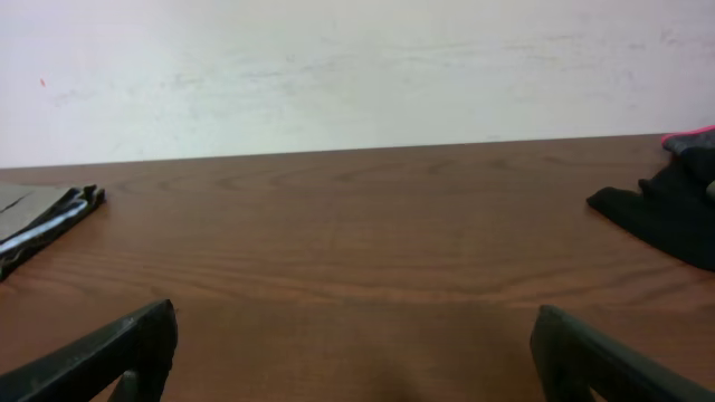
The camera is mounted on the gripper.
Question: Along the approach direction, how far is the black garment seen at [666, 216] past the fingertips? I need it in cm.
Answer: 24.9 cm.

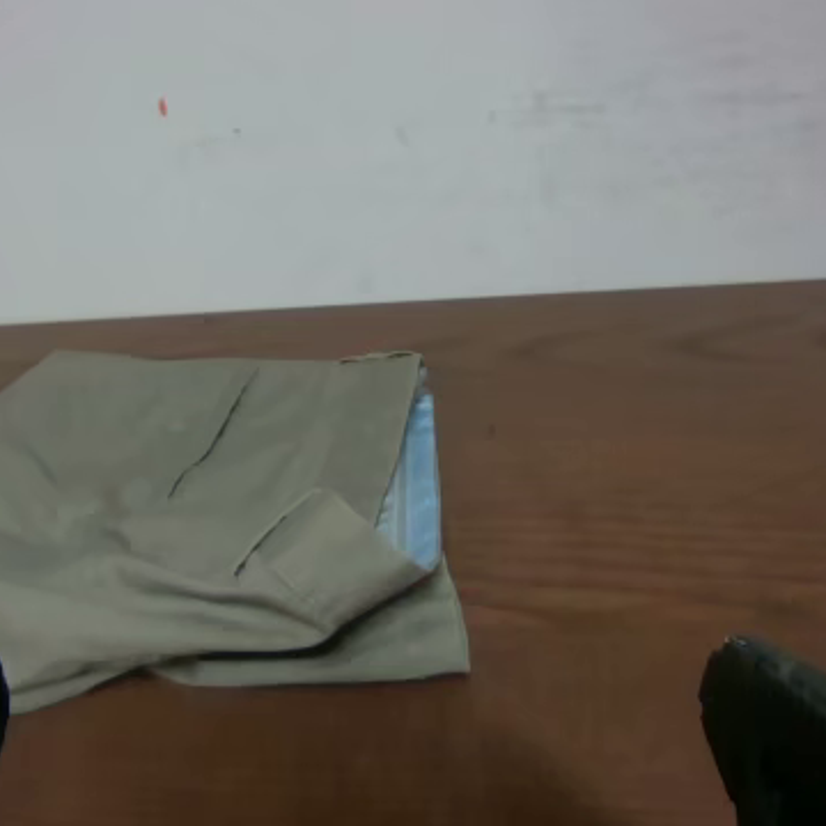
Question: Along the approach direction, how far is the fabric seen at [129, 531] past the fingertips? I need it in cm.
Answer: 21.9 cm.

